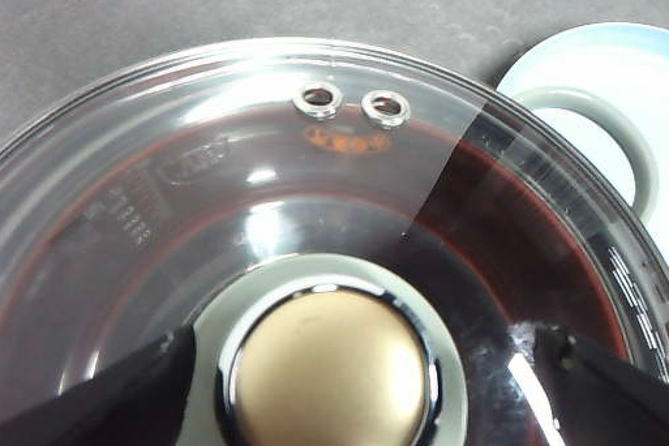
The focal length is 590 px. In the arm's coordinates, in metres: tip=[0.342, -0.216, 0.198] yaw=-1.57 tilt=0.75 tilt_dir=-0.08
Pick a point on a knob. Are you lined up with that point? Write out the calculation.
Knob: pixel (331, 390)
Where the gripper would land, going straight down: (366, 342)
Error right in the picture ≈ -0.008 m
Error up in the picture ≈ -0.012 m
Picture right, in the arm's axes = (cos(yaw), sin(yaw)) = (cos(-1.57), sin(-1.57)) = (0.001, -1.000)
Picture up, in the arm's axes = (-sin(yaw), cos(yaw)) = (1.000, 0.001)
Move = error right * picture right + error up * picture up = -0.008 * (0.001, -1.000) + (-0.012) * (1.000, 0.001) = (-0.012, 0.008) m
New position = tip + move = (0.342, -0.216) + (-0.012, 0.008) = (0.330, -0.208) m
Distance to move = sqrt((-0.012)^2 + 0.008^2) = 0.014 m
Lined up (within 0.02 m)? 0.014 < 0.02, so yes
